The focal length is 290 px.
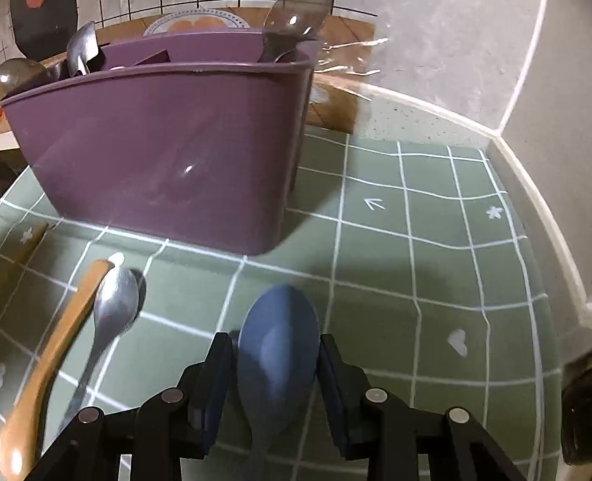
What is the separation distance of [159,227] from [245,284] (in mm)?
60

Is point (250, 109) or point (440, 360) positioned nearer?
point (250, 109)

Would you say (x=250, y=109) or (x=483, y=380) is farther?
(x=483, y=380)

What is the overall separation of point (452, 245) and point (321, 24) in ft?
0.53

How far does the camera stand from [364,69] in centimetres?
22.2

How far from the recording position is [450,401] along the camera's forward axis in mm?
113

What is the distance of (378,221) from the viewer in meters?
0.19

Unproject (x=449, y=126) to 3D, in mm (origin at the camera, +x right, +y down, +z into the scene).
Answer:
(149, -112, 232)

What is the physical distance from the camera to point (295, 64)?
83 mm

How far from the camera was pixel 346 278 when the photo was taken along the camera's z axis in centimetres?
15.6

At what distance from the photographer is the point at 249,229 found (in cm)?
14.2

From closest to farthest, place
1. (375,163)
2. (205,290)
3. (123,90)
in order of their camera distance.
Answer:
(123,90) < (205,290) < (375,163)

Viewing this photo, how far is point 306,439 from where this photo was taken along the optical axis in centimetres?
10.0

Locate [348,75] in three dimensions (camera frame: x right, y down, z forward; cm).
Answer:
(5.0, -15.1, 22.7)

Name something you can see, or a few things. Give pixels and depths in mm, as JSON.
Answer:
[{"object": "mat", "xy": [414, 278], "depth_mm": 161}, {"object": "blue spoon", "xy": [277, 351], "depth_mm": 104}, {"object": "metal spoon", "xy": [112, 310], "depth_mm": 121}, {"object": "brown wooden spoon", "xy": [42, 370], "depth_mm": 89}]

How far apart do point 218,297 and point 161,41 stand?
163 mm

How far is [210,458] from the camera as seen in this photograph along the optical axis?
0.09 metres

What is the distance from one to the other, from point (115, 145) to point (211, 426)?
0.12m
